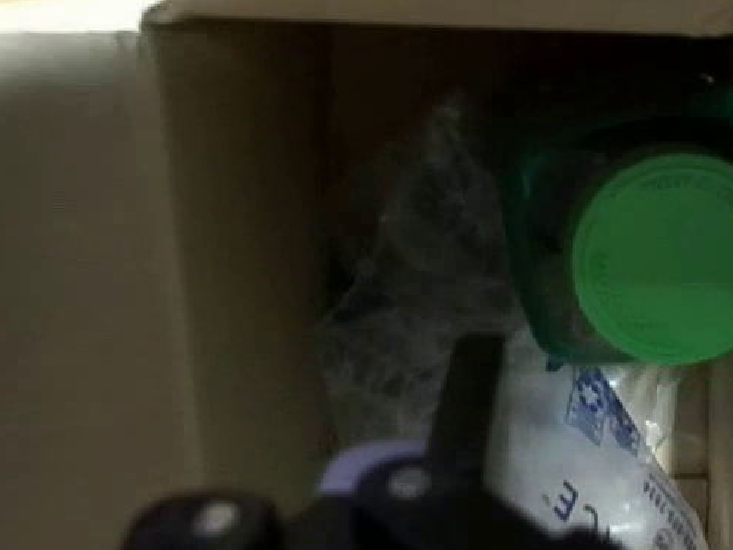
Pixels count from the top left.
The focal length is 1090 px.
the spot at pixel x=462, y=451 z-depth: 125 mm
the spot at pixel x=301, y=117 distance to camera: 390 mm
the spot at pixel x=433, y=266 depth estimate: 420 mm
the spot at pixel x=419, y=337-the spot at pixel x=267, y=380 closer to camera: the spot at pixel x=267, y=380
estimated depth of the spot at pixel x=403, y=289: 423 mm
